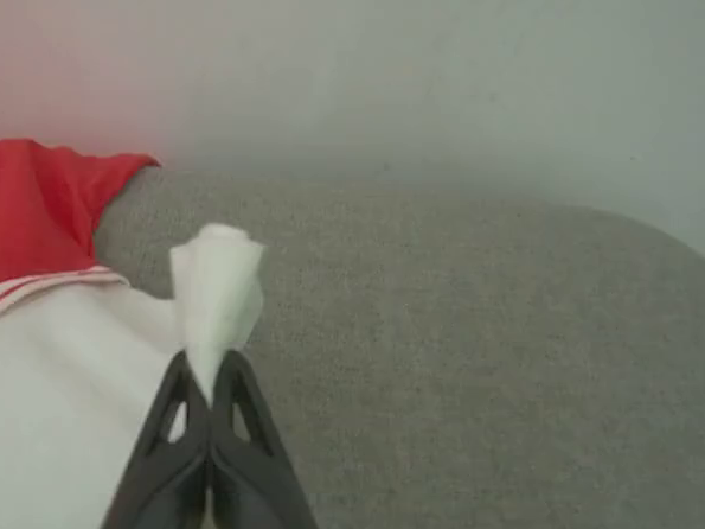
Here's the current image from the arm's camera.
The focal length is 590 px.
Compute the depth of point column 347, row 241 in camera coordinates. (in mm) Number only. 298
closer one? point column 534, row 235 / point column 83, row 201 point column 83, row 201
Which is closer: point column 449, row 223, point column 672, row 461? point column 672, row 461
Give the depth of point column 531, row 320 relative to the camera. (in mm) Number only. 303
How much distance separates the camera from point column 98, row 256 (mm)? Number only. 249
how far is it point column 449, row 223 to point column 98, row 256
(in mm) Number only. 181
